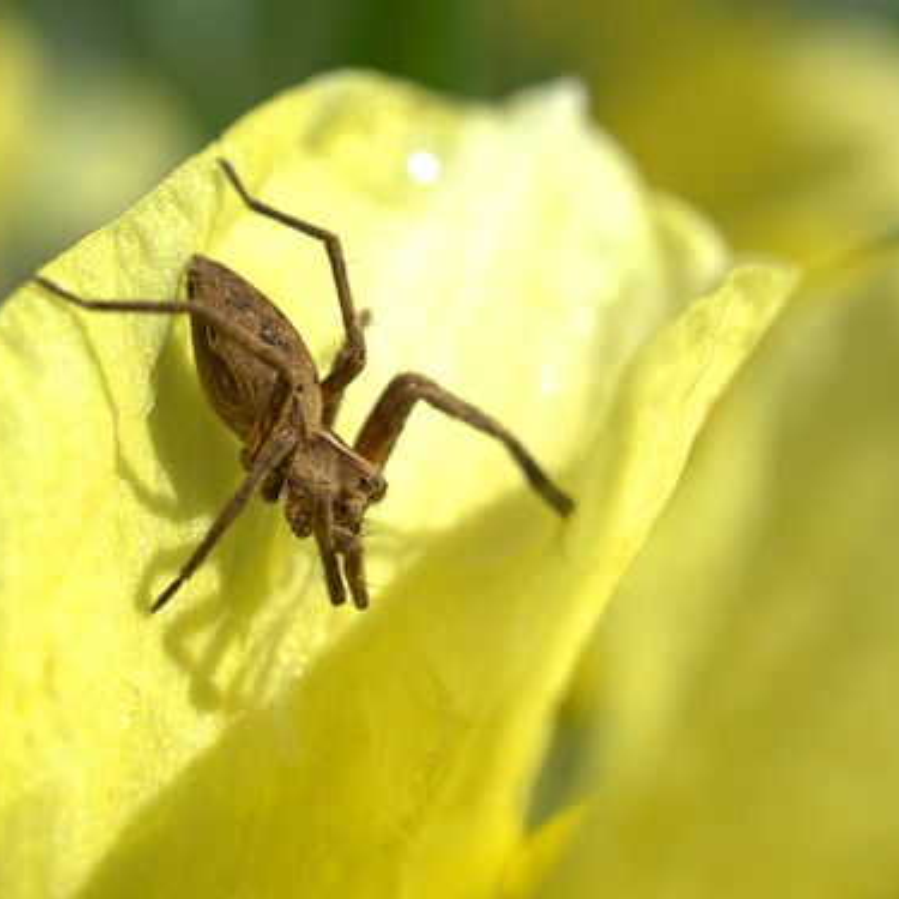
Q: Do you know how wide the brown spider at [298, 406] is? No need to be exact.
A: 2 cm.
Q: In this picture, how far from the camera is the brown spider at [298, 406]?
1. 9 cm
2. 16 cm
A: 2
